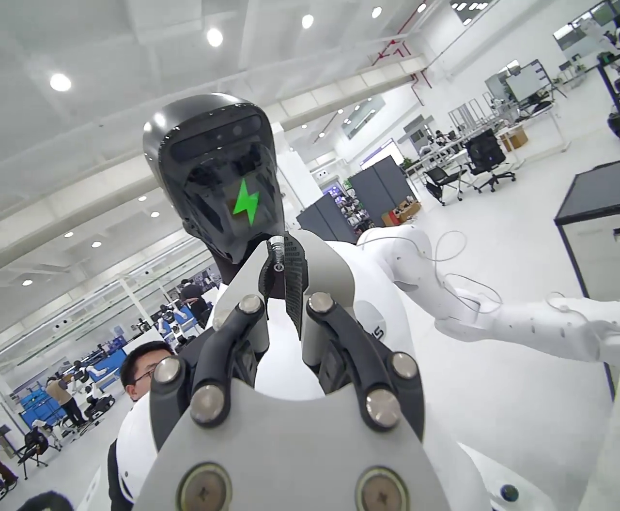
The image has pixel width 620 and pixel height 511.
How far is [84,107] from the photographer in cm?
292.7

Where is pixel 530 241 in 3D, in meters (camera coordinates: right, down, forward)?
(2.025, -0.061, 1.868)

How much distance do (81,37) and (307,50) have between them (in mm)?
3390

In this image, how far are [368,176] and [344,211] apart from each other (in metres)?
0.810

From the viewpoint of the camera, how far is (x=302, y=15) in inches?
134.36

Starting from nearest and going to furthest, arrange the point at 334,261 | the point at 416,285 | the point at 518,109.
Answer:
1. the point at 334,261
2. the point at 416,285
3. the point at 518,109

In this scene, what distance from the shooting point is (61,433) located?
143.94 inches

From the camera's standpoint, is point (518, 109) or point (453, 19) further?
point (453, 19)

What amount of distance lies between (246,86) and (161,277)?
14.258 feet

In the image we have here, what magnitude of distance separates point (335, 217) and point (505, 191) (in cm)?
231.8

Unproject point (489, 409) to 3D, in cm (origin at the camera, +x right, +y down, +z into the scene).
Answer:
(87.9, 73.7, 97.7)

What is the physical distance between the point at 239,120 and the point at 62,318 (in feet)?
22.160

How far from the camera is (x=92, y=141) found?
3.369 metres

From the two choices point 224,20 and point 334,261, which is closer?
point 334,261

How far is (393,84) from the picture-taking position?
5.454 m

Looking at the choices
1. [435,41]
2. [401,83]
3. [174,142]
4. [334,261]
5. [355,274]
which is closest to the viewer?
[334,261]

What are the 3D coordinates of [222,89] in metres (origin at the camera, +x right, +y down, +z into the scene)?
(-1.290, -2.710, 3.899)

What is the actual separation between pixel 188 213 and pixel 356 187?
12.346 feet

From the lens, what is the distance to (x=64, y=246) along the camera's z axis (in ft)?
13.930

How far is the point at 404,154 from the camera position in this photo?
211.21 inches

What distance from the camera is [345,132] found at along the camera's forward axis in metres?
6.113

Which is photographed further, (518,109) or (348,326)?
(518,109)

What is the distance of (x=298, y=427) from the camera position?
0.054 meters
